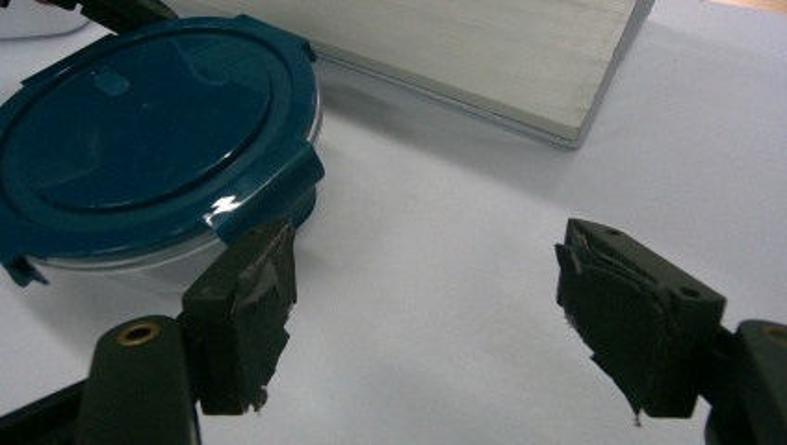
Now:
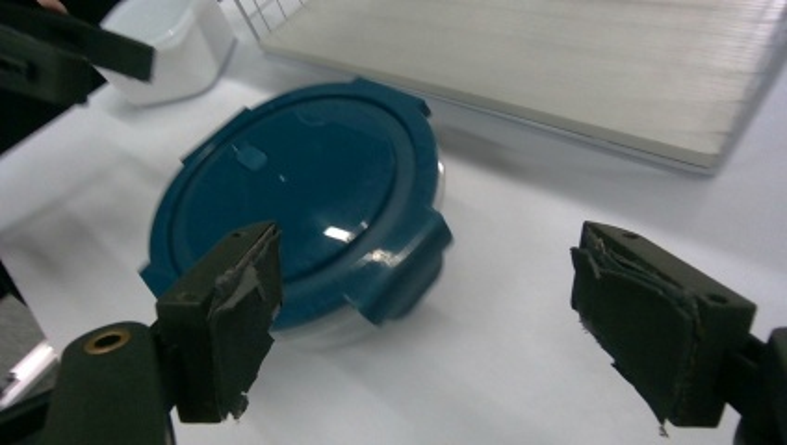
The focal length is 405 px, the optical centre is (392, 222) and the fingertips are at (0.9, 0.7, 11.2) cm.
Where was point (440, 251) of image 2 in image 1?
[314, 185]
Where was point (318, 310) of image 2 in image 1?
[171, 237]
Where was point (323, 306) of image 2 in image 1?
[180, 235]
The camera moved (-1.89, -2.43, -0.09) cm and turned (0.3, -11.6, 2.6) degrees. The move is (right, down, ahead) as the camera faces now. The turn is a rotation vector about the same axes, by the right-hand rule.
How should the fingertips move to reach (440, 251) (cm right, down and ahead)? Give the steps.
Match in image 1: (314, 185)
Lens distortion: small
Without the rotation = (314, 185) rotated by (-0.3, 11.6, -2.6) degrees = (395, 189)
Parallax in y = 189 - 251 = -62 px
Pixels from centre = 189 - 222 = -33 px
Depth = (focal length · move down - pixels from centre · move ahead) / parallax = (405 · (-2.43) - (-33) · (-0.09)) / (-62) = (-984.15 - 2.97) / (-62) = -987.12 / (-62) = 15.9 cm
Right of the camera = (x - centre x) · depth / focal length = (440 - 392) · 15.9 / 405 = 1.9 cm
Down from the camera = (y - centre y) · depth / focal length = (251 - 222) · 15.9 / 405 = 1.1 cm
From the fingertips = (right, down, depth) - fingertips = (1.9, 1.1, 15.9) - (0.9, 0.7, 11.2) = (1.0, 0.4, 4.7) cm
Between the fingers? no
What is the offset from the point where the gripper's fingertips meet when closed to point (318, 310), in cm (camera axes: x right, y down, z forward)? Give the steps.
Match in image 1: (171, 237)
Lens distortion: small
Without the rotation = (171, 237) rotated by (-0.3, 11.6, -2.6) degrees = (269, 245)
Parallax in y = 245 - 310 = -65 px
Pixels from centre = 245 - 222 = 23 px
Depth = (focal length · move down - pixels from centre · move ahead) / parallax = (405 · (-2.43) - 23 · (-0.09)) / (-65) = (-984.15 - (-2.07)) / (-65) = -982.08 / (-65) = 15.1 cm
Right of the camera = (x - centre x) · depth / focal length = (318 - 392) · 15.1 / 405 = -2.8 cm
Down from the camera = (y - centre y) · depth / focal length = (310 - 222) · 15.1 / 405 = 3.3 cm
From the fingertips = (right, down, depth) - fingertips = (-2.8, 3.3, 15.1) - (0.9, 0.7, 11.2) = (-3.7, 2.6, 3.9) cm
Between the fingers? no
